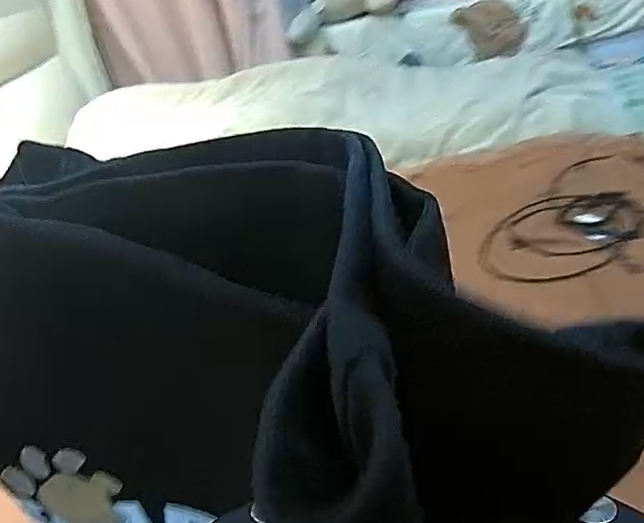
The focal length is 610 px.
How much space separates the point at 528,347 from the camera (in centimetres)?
6.2

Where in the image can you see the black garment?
[161,322]

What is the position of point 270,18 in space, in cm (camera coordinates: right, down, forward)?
(-18.0, -75.4, 181.3)

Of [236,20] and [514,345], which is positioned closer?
[514,345]

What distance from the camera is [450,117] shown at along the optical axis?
1.189 metres

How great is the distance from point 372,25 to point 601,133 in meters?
0.938

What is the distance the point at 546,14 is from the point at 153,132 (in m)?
1.163

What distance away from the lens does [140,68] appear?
1926mm

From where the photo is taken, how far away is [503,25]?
1.669 meters

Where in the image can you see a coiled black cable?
(578, 223)

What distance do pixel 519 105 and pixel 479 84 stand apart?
141 mm

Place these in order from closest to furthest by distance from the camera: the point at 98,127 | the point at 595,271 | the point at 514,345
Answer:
the point at 514,345, the point at 595,271, the point at 98,127

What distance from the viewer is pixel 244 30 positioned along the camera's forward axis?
5.984ft

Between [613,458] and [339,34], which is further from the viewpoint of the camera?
[339,34]

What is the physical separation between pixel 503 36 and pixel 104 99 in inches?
47.39

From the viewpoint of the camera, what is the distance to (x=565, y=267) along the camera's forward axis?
72.7 cm

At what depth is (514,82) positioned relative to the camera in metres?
1.226

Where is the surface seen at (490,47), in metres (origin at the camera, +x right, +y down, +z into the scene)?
(0.492, -0.645, 1.705)

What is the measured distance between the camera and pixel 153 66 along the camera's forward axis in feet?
6.277

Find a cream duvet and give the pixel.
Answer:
(419, 104)
